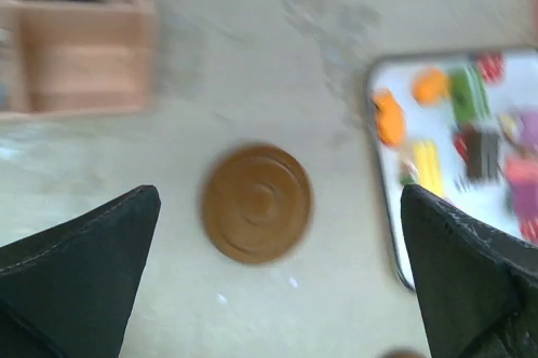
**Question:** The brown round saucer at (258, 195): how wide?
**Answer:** Looks like 10.6 cm.

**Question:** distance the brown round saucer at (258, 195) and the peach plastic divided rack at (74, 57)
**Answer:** Straight line: 19.6 cm.

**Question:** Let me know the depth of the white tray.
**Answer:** Looks like 60.8 cm.

